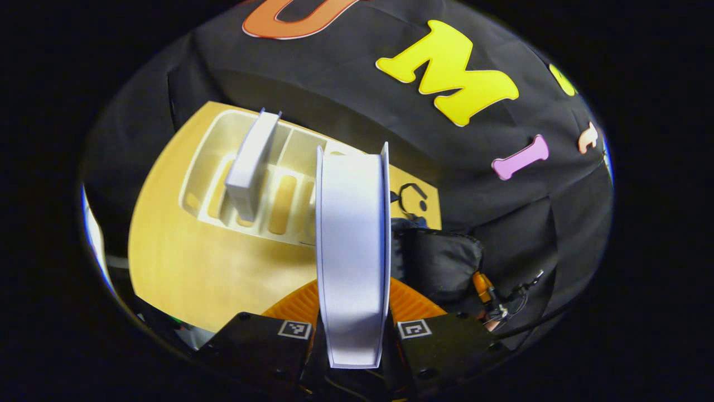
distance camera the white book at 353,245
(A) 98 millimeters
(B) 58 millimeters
A
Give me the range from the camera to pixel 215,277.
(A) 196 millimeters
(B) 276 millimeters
B
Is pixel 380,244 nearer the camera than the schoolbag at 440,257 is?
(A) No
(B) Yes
B
